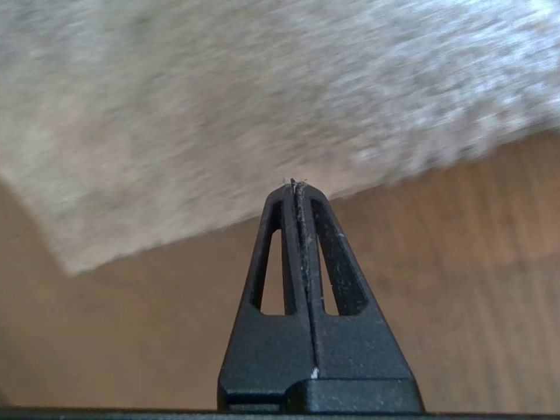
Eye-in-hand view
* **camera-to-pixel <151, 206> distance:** 0.216m
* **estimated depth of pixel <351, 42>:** 0.130m
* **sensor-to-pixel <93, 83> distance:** 0.191m
